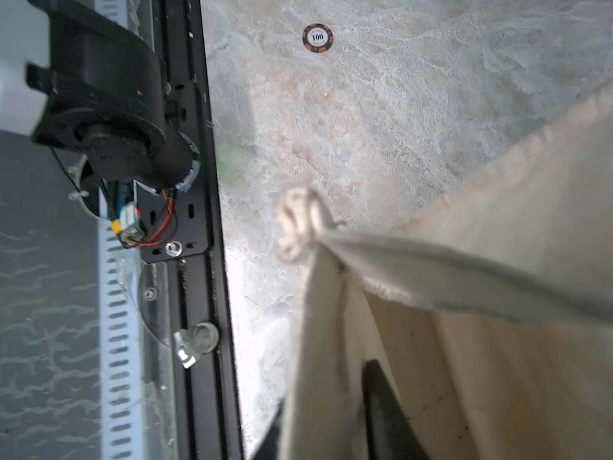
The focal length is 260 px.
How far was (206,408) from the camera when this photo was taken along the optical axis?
0.274m

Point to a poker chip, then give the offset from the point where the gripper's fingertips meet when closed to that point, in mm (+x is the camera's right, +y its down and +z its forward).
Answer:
(317,37), offset (7, -292, 251)

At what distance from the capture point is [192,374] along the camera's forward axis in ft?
0.925

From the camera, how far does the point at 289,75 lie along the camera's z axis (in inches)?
13.33

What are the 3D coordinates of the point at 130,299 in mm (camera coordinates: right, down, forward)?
(-185, 69, 296)

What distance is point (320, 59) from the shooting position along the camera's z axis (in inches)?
13.38

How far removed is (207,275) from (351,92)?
27.2cm

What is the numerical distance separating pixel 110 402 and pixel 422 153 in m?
0.423

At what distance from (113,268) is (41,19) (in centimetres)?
21.4

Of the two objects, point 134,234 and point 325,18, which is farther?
point 325,18

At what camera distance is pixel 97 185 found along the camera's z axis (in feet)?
1.041

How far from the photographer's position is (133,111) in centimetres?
19.1

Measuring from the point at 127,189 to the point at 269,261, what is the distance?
0.551ft

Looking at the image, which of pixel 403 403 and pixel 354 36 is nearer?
pixel 403 403

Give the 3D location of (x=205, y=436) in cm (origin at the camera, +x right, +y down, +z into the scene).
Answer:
(-9.8, 19.1, 26.9)

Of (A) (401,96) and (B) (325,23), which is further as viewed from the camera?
(B) (325,23)

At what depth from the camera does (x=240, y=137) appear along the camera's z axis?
0.327 m

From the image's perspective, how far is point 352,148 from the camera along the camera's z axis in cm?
31.5
